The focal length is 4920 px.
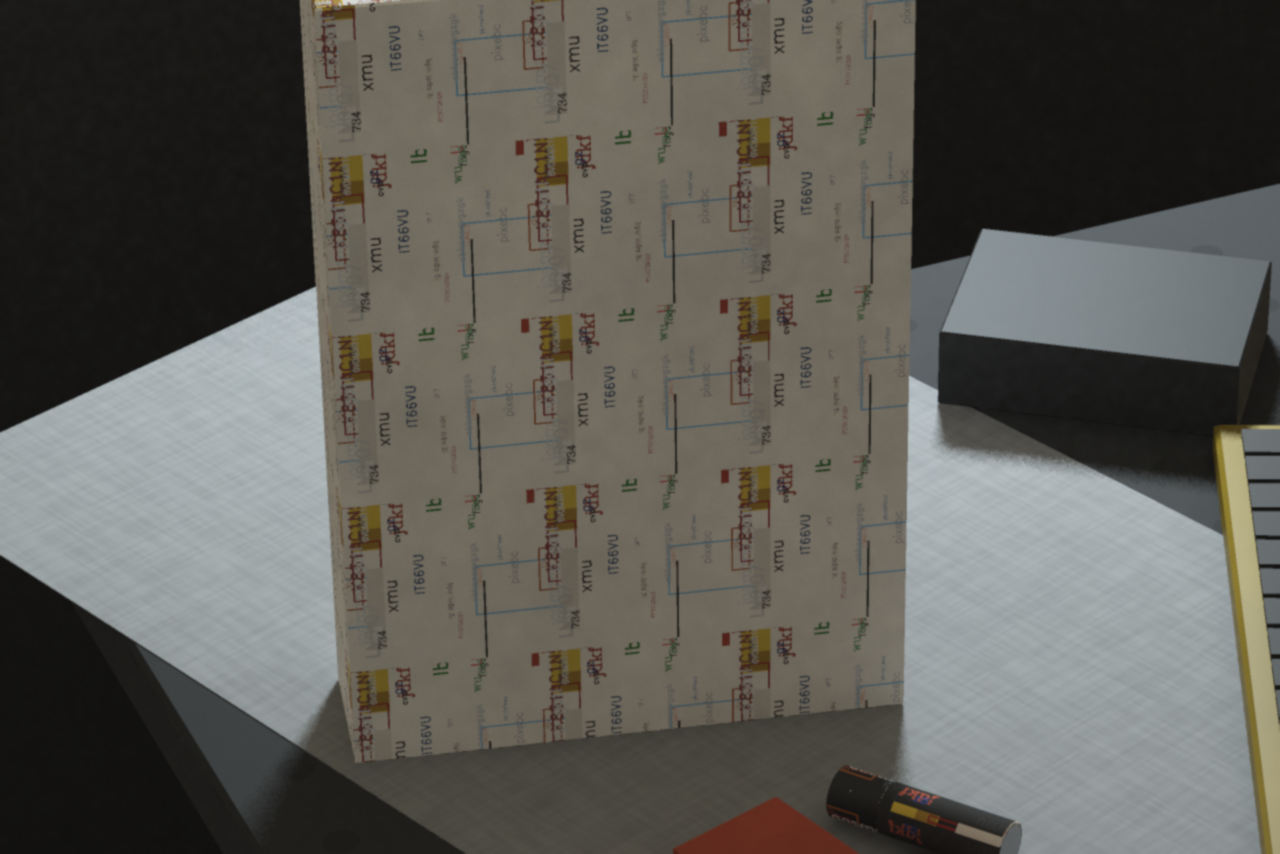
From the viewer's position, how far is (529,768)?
169.0 cm

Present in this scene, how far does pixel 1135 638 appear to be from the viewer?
1752mm

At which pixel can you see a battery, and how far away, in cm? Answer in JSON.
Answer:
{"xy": [918, 816], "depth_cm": 163.8}

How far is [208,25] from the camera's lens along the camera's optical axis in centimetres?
216.6

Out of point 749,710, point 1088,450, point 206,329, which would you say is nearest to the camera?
point 749,710

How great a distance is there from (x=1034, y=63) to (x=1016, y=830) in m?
0.791

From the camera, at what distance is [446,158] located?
1576 mm

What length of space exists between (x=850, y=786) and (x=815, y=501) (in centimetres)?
9.8

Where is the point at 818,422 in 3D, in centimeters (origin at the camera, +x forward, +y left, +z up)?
(165.2, -6.0, 0.2)

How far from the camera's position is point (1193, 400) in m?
1.860

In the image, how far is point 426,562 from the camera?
5.431ft

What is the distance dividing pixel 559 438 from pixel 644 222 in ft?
0.278

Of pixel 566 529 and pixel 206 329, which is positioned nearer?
pixel 566 529

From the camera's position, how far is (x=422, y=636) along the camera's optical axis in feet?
5.481

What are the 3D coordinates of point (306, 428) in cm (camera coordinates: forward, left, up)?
(188.2, 12.7, -0.1)

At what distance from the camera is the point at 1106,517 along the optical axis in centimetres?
182.0

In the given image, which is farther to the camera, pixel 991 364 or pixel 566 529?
pixel 991 364

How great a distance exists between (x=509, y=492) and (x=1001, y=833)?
0.199 metres
